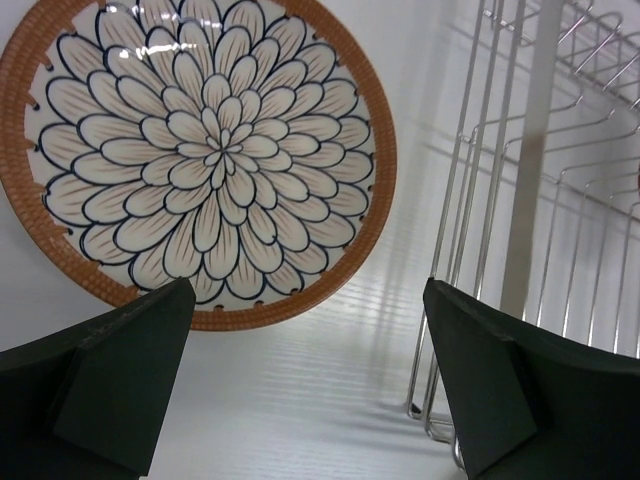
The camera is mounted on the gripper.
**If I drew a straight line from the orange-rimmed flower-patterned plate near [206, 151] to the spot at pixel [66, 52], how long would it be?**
As the crow flies, the orange-rimmed flower-patterned plate near [206, 151] to the spot at pixel [66, 52] is 8.1 cm.

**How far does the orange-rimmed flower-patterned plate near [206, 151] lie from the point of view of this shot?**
From where the picture was taken, the orange-rimmed flower-patterned plate near [206, 151] is about 22.9 cm away.

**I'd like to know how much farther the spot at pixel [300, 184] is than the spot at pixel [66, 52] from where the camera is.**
Seen from the camera, the spot at pixel [300, 184] lies further off than the spot at pixel [66, 52] by about 5.6 cm.

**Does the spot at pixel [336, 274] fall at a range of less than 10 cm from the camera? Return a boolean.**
False

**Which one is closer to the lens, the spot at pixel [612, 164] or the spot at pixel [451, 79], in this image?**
Of the spot at pixel [451, 79] and the spot at pixel [612, 164], the one nearer the lens is the spot at pixel [451, 79].

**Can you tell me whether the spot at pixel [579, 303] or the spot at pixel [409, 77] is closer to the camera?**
Depth-wise, of the spot at pixel [579, 303] and the spot at pixel [409, 77], the nearer is the spot at pixel [409, 77].

